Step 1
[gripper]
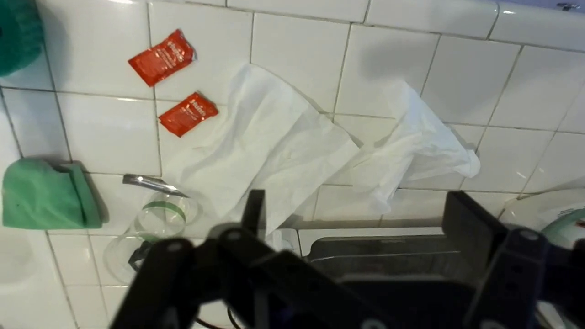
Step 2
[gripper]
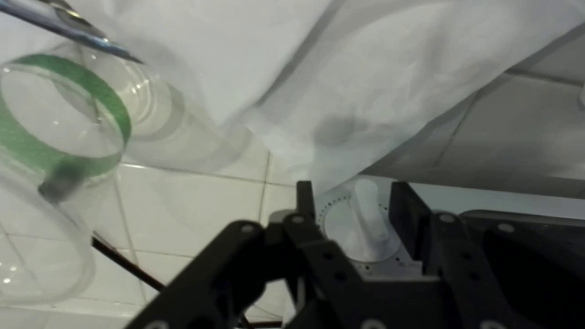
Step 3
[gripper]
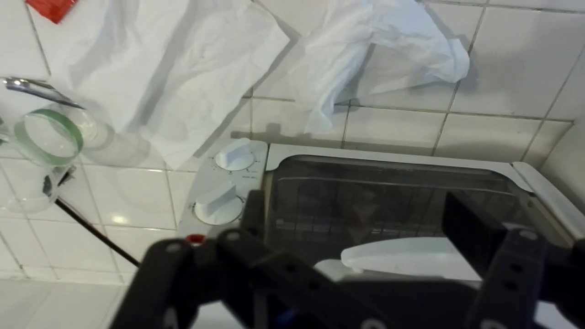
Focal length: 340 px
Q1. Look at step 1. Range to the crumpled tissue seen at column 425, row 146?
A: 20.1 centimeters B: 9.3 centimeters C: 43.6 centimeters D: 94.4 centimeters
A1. C

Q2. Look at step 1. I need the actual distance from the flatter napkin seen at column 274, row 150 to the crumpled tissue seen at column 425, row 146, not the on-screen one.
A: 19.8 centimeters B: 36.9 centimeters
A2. A

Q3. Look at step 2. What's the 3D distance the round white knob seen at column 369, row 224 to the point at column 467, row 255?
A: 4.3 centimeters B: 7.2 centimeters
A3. B

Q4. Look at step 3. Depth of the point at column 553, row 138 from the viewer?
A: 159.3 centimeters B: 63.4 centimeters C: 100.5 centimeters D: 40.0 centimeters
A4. D

